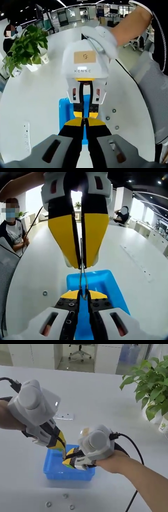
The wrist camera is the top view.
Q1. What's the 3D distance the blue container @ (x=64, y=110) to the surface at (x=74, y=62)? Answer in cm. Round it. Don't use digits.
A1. twenty-four centimetres

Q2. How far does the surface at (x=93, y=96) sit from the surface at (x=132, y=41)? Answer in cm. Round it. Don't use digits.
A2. two hundred fifty-five centimetres

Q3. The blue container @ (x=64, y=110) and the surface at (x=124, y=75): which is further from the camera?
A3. the surface at (x=124, y=75)

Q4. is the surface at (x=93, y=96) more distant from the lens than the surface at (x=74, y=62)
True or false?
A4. true

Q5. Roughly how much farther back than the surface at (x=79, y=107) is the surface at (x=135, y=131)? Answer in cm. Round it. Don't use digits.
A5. three centimetres

